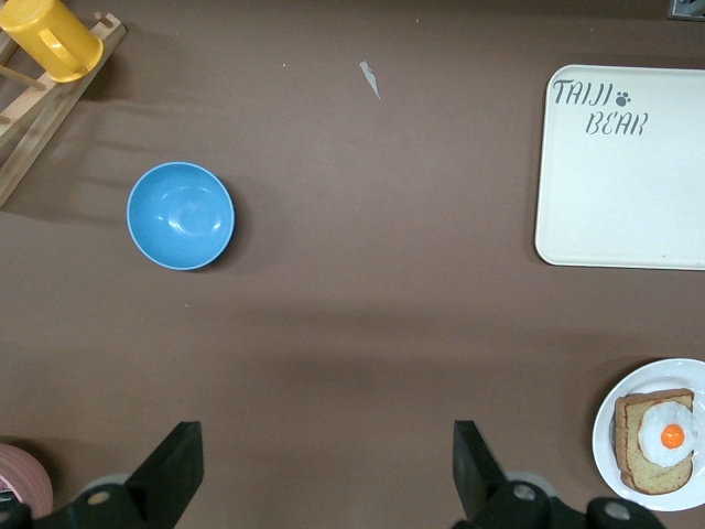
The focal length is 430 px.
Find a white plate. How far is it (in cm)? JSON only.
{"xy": [672, 374], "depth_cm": 58.4}
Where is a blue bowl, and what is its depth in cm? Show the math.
Pixel: (180, 206)
Edges: (141, 176), (218, 254)
Size in the image = √((218 − 141)² + (254 − 176)²) = 110 px
Actual size ≈ 13.1 cm
Distance = focal length × actual size ÷ size in the image = 430 × 13.1 ÷ 110 = 51.2 cm
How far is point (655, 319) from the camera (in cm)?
59.6
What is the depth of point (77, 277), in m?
0.591
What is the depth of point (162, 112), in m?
0.567
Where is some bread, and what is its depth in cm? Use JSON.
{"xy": [642, 474], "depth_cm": 57.6}
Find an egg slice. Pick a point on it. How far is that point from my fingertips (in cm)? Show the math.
Where the fingertips would meet: at (329, 430), depth ≈ 16.4 cm
Egg slice: at (669, 427), depth ≈ 57.2 cm
Forward = object depth − fingertip depth = 57.2 − 16.4 = 40.8 cm
Right of the fingertips ≈ 43.3 cm
Down from the fingertips ≈ 15.1 cm
Straight-line distance = √(forward² + right² + down²) = √(40.8² + 43.3² + 15.1²) = 61.4 cm
